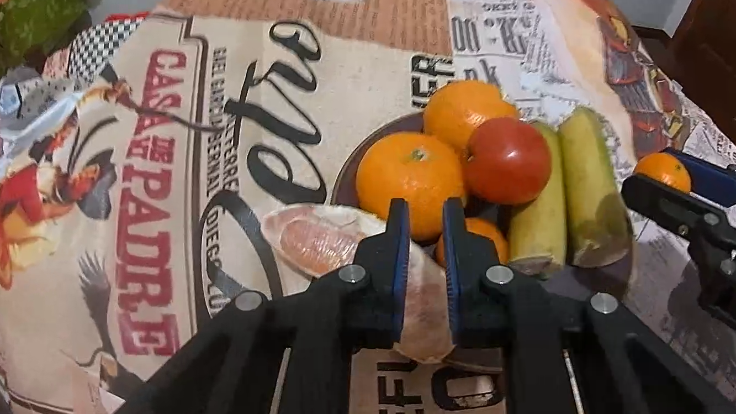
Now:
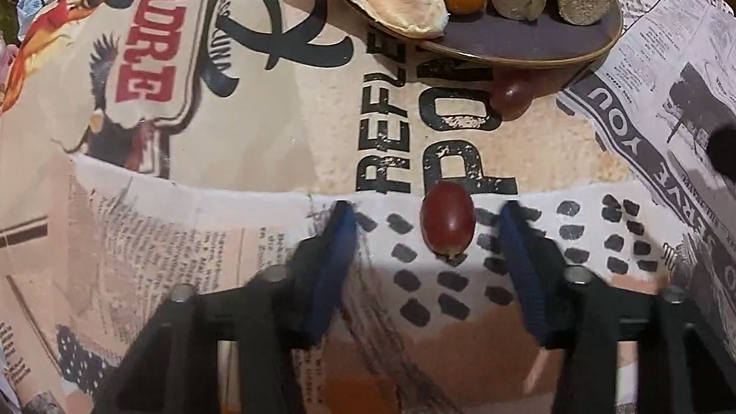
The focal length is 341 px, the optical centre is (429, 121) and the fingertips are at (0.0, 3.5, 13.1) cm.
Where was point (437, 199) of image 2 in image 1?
out of view
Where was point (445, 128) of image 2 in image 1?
[456, 408]
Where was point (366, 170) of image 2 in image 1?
out of view
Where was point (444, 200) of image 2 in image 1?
out of view
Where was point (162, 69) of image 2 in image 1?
[161, 317]
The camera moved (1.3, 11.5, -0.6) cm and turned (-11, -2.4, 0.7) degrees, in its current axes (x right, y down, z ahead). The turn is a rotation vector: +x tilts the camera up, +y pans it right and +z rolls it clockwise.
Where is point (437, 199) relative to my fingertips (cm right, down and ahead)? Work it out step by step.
In image 1: out of view, so can't triangulate
Depth by eye ≈ 12.4 cm
Right of the camera = (x - centre x) * depth / focal length = (437 - 429) * 12.4 / 341 = 0.3 cm
Down from the camera = (y - centre y) * depth / focal length = (199 - 121) * 12.4 / 341 = 2.8 cm
Offset = (right, down, depth) - fingertips = (0.3, 2.8, 12.4) - (0.0, 3.5, 13.1) = (0.3, -0.7, -0.7) cm
Would the fingertips close on that exact spot? yes
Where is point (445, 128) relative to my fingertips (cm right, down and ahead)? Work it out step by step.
In image 1: (456, 408)
Lens distortion: too large to triangulate
Depth by eye ≈ 15.6 cm
Right of the camera = (x - centre x) * depth / focal length = (445 - 429) * 15.6 / 341 = 0.7 cm
Down from the camera = (y - centre y) * depth / focal length = (128 - 121) * 15.6 / 341 = 0.3 cm
Offset = (right, down, depth) - fingertips = (0.7, 0.3, 15.6) - (0.0, 3.5, 13.1) = (0.7, -3.2, 2.5) cm
Would the fingertips close on that exact spot? no
